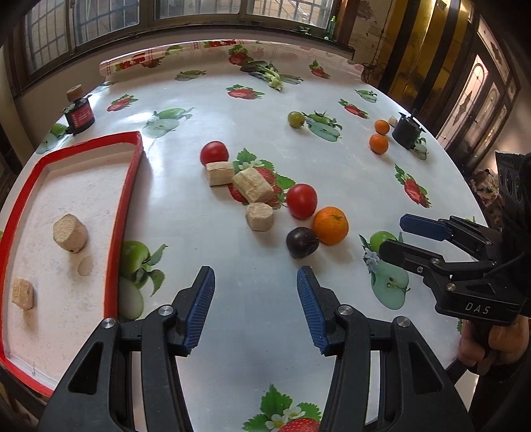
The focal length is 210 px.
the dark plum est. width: 2.7cm
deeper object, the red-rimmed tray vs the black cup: the black cup
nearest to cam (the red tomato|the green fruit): the red tomato
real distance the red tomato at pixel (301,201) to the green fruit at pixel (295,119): 17.0cm
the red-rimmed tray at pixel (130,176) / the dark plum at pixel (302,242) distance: 17.8cm
